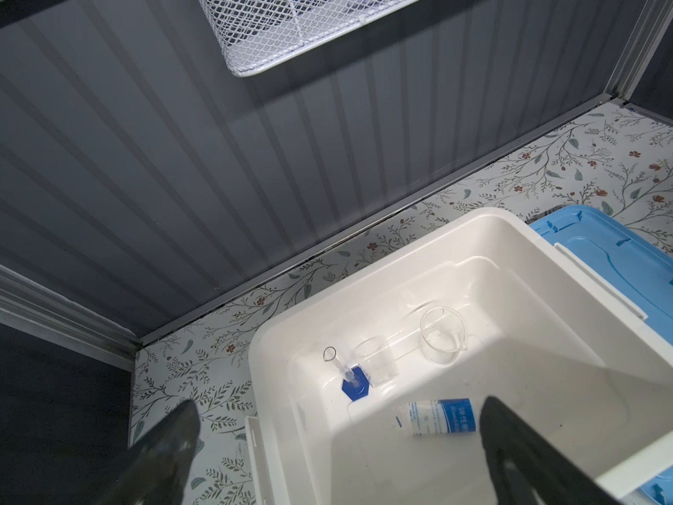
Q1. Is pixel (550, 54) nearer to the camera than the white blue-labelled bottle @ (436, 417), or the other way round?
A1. Closer: the white blue-labelled bottle @ (436, 417)

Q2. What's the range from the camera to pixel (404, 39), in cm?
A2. About 41.4 cm from the camera.

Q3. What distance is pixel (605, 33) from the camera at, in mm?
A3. 551 mm.

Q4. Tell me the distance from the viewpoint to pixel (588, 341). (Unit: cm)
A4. The camera is 27.1 cm from pixel (588, 341).

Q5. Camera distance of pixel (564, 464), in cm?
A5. Roughly 6.6 cm.

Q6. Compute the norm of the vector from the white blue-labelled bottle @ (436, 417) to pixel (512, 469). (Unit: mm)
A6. I'd say 312 mm.

